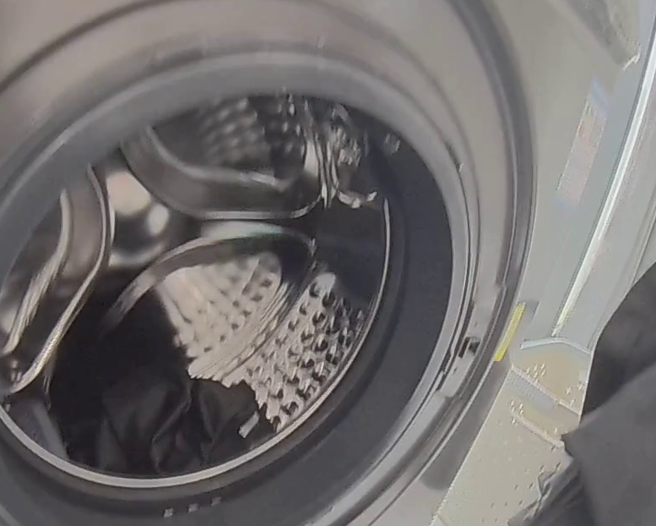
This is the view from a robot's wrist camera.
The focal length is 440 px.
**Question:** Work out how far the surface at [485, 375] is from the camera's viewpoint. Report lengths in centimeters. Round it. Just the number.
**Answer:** 38

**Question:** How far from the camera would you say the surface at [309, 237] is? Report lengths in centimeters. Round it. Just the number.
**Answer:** 60

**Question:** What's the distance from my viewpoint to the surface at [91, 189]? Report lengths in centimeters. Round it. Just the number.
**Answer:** 40

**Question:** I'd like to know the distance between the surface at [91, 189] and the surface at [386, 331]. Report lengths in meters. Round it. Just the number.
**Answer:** 0.31

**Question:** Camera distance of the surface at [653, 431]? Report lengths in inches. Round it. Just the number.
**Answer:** 6

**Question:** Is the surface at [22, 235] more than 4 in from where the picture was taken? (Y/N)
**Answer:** Y.

